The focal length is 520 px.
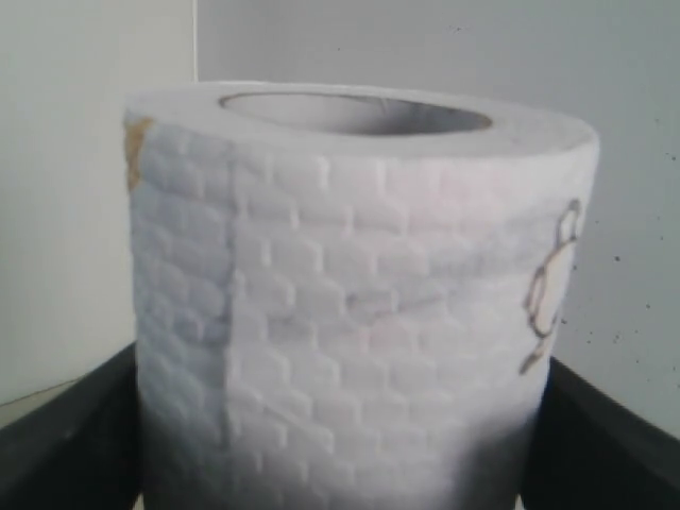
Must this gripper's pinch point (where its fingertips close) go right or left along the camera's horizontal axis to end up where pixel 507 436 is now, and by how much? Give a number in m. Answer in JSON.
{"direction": "right", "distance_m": 0.026}

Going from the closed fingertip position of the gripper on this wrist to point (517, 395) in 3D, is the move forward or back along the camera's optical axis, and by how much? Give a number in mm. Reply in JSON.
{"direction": "back", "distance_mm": 43}

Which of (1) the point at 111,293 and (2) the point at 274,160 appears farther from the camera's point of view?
(1) the point at 111,293

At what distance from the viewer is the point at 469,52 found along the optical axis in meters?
0.47

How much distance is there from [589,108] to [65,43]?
1.846 ft

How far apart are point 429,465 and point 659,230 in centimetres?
39.5

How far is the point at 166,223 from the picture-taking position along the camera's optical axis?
0.218 feet

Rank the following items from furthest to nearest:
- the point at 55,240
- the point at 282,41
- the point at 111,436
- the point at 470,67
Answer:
the point at 55,240 > the point at 282,41 > the point at 470,67 > the point at 111,436

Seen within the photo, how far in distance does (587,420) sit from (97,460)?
72mm

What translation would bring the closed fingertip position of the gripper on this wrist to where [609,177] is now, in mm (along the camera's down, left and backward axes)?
(-74, -210, -289)

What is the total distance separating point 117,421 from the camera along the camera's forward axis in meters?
0.08

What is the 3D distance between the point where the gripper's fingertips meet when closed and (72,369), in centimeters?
80.8

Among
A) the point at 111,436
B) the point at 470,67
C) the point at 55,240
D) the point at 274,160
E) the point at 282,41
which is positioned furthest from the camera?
the point at 55,240

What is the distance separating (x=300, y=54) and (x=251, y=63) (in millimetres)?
106

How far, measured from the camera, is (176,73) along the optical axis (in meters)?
0.74

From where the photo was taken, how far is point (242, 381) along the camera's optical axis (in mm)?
68

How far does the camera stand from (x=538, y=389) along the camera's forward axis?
0.269 ft

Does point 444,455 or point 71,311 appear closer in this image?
point 444,455

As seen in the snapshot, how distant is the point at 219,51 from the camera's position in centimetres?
74.5

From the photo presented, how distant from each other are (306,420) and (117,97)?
707 millimetres

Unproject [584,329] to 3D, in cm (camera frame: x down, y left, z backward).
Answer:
(8.2, -20.8, -44.5)

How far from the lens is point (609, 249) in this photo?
0.42 m

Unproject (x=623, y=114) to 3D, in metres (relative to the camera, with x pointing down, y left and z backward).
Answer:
(-0.088, -0.212, -0.394)

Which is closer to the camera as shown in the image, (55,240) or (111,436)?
(111,436)

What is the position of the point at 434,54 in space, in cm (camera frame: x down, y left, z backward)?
(-16.7, -8.9, -49.3)

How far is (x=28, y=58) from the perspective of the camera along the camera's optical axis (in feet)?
1.93

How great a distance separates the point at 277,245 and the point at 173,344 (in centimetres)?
2.3
